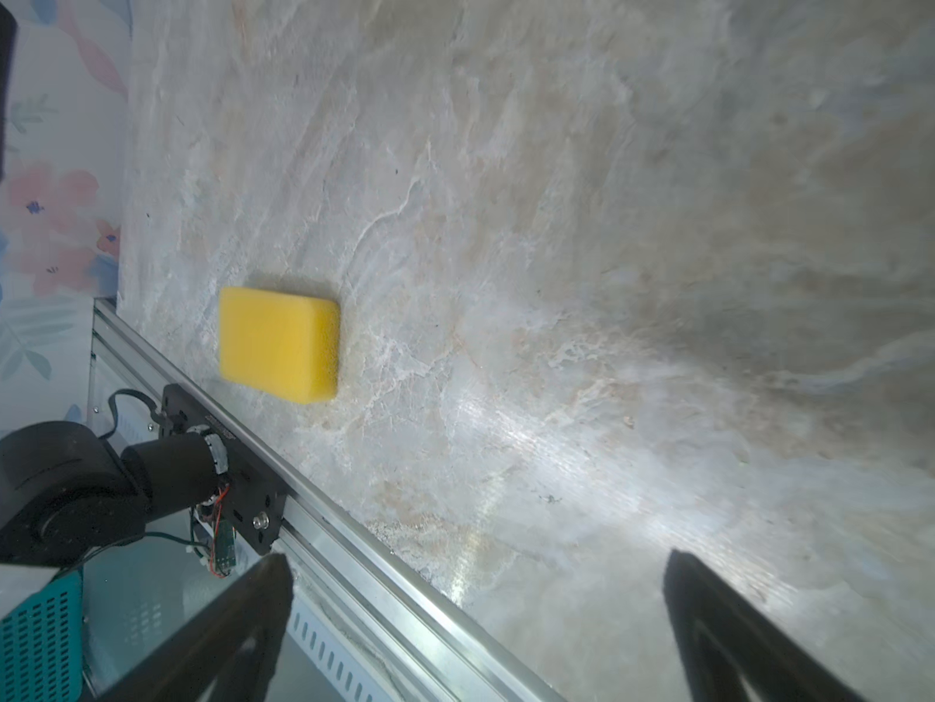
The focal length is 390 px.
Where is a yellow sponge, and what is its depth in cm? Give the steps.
Location: (279, 332)
Edge pixels: (272, 393), (284, 294)
Apparent span = √((284 - 272)² + (393 - 294)²) = 100 px
Actual span ≈ 6.9 cm
Distance from the camera = focal length · actual span / apparent span = 390 · 6.9 / 100 = 26.9 cm
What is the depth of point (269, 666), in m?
0.084
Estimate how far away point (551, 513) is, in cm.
21.5
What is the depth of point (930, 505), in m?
0.142
